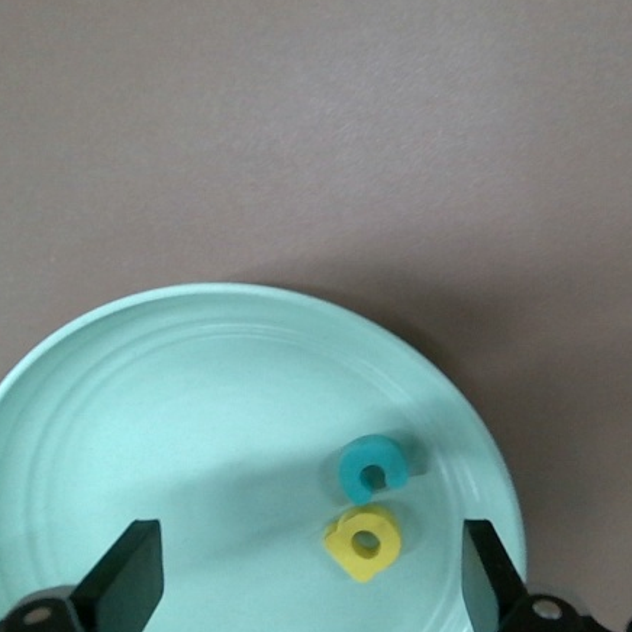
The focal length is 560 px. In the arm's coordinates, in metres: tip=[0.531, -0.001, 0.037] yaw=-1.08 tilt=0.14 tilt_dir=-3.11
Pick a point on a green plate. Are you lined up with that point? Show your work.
Green plate: at (99, 419)
Spot straight below the gripper: (326, 470)
Offset right in the picture ≈ -0.083 m
Offset up in the picture ≈ 0.019 m
Picture right, in the arm's axes = (cos(yaw), sin(yaw)) = (cos(-1.08), sin(-1.08)) = (0.471, -0.882)
Picture up, in the arm's axes = (-sin(yaw), cos(yaw)) = (0.882, 0.471)
Move = offset right × picture right + offset up × picture up = -0.083 × (0.471, -0.882) + 0.019 × (0.882, 0.471) = (-0.022, 0.082) m
New position = tip + move = (0.531, -0.001) + (-0.022, 0.082) = (0.509, 0.081) m
Distance to move = √((-0.022)² + 0.082²) = 0.085 m
Lined up (within 0.02 m)? 0.085 ≥ 0.02, so no
